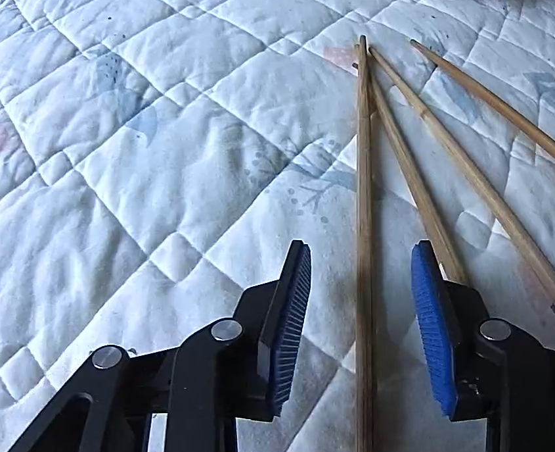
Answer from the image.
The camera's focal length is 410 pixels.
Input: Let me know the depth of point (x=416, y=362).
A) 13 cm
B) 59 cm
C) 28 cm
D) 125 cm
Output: A)
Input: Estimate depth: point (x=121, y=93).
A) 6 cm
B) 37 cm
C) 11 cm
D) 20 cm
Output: D)
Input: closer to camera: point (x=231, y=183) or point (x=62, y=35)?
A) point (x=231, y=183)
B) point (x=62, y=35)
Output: A)
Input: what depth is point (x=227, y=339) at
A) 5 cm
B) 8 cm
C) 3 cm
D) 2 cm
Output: B)
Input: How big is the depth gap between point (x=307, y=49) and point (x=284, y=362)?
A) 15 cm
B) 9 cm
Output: A)
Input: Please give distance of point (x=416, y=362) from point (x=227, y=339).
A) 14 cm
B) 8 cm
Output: B)
